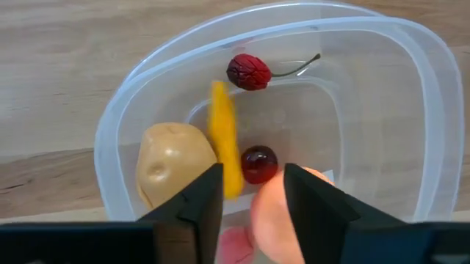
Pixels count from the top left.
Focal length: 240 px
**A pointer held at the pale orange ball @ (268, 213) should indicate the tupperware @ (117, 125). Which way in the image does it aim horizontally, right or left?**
left

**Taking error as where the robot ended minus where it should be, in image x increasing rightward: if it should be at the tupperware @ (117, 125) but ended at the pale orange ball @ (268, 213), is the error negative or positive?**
positive

